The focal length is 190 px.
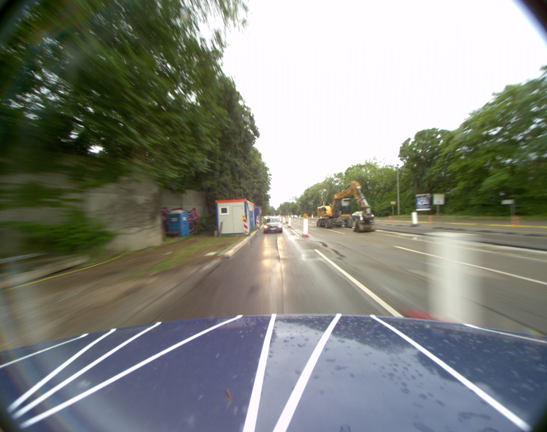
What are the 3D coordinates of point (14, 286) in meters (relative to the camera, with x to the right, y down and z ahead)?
(-6.27, 1.66, 4.63)

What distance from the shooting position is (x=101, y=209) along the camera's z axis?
8236 millimetres

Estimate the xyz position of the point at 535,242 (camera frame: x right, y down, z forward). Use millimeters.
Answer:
(11048, 1037, 8137)

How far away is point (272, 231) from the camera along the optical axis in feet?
57.8

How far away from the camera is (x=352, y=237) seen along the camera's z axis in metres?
13.0

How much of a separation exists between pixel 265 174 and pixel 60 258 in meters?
54.8

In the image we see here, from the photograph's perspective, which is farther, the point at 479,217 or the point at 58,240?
the point at 479,217

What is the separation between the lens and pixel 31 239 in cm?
615

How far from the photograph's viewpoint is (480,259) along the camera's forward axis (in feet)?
20.5

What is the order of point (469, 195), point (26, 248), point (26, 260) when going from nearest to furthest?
point (26, 260)
point (26, 248)
point (469, 195)

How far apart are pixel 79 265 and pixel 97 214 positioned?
8.12 ft

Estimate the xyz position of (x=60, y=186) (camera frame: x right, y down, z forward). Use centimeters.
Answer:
(-834, -122, 746)

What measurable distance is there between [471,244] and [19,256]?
1783cm

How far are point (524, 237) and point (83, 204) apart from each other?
19996 millimetres

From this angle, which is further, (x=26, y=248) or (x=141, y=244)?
(x=141, y=244)

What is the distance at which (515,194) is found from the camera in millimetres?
22444

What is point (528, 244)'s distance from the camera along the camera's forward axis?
803 cm

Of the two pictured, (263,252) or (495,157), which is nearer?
(263,252)

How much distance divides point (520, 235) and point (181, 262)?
1684 cm

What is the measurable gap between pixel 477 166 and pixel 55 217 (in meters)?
35.4

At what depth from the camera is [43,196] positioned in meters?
7.15

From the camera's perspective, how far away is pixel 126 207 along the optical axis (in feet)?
29.3

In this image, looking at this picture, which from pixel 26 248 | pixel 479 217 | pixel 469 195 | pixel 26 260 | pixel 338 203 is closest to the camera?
pixel 26 260
